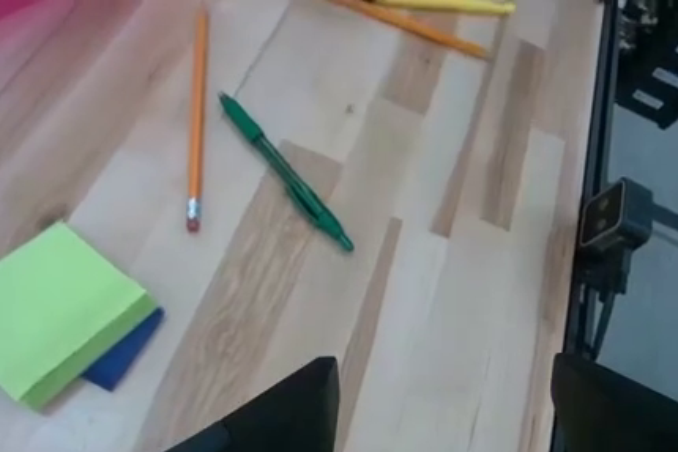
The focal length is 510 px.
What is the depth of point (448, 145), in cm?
40.3
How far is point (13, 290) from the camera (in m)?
0.27
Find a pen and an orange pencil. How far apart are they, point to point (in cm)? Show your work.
Pen: at (301, 194), depth ≈ 34.1 cm
Orange pencil: at (199, 46), depth ≈ 36.7 cm
Gap across the image ≈ 13.8 cm
Depth gap = 36.7 − 34.1 = 2.6 cm
Total distance = √(gap across the image² + depth gap²) = √(13.8² + 2.6²) = 14.0 cm
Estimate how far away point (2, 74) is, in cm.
32.1
